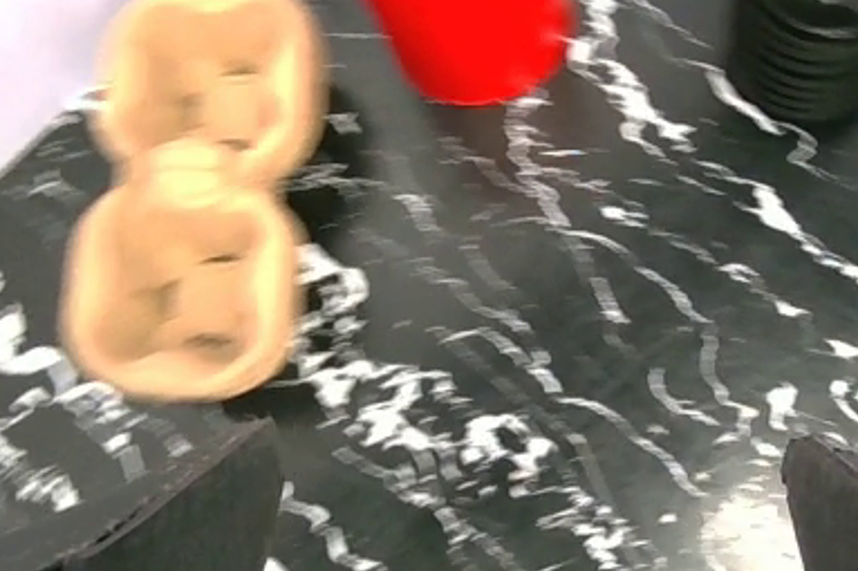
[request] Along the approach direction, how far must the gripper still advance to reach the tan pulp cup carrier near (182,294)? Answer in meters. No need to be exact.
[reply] 0.23
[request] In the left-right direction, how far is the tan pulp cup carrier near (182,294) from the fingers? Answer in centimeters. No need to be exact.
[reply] 19 left
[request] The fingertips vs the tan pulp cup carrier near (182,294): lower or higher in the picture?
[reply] lower
